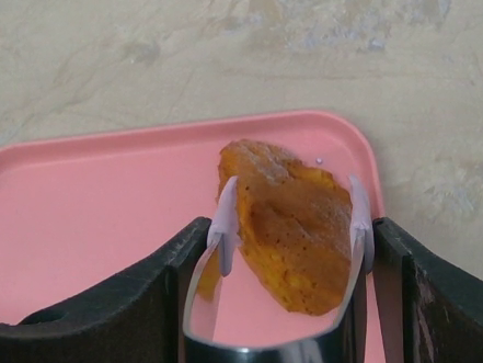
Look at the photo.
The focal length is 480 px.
Is the pink tray at column 71, row 204 situated to the left of the gripper? Yes or no?
Yes.
Is the pink tray at column 71, row 204 positioned on the right or on the left of the brown pastry at column 294, row 203, as seen in the image?
Left.
